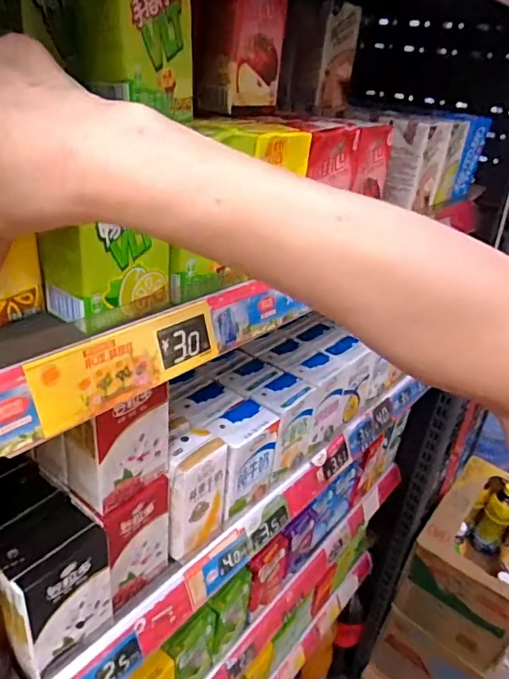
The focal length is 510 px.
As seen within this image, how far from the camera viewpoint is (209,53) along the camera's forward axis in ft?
1.354

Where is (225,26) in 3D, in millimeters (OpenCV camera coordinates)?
(-23, -243, 397)

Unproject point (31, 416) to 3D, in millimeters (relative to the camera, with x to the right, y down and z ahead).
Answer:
(-112, 39, 257)

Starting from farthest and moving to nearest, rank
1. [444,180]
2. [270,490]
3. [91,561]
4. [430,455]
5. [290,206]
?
[430,455] > [444,180] > [270,490] > [91,561] > [290,206]

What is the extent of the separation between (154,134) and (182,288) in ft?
0.482

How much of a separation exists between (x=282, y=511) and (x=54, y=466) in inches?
9.95

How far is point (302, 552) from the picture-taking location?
0.718 meters

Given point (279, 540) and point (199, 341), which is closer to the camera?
point (199, 341)

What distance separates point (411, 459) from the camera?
93.3cm

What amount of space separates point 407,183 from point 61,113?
433mm

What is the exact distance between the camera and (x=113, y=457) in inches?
13.78

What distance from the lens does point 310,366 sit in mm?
560

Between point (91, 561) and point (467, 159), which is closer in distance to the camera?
point (91, 561)

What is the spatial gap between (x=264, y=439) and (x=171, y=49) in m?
0.323

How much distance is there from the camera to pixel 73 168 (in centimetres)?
19.3

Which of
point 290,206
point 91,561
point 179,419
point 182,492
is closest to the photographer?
point 290,206

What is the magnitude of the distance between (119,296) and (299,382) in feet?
0.895

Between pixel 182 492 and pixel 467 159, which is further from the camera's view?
pixel 467 159

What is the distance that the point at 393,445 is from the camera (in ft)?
2.987

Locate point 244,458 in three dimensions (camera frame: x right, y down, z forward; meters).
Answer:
(-0.009, 0.108, 0.468)

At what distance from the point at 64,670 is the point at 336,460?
13.92 inches

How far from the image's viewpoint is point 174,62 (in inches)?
13.18

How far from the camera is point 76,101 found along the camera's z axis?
20.0 cm
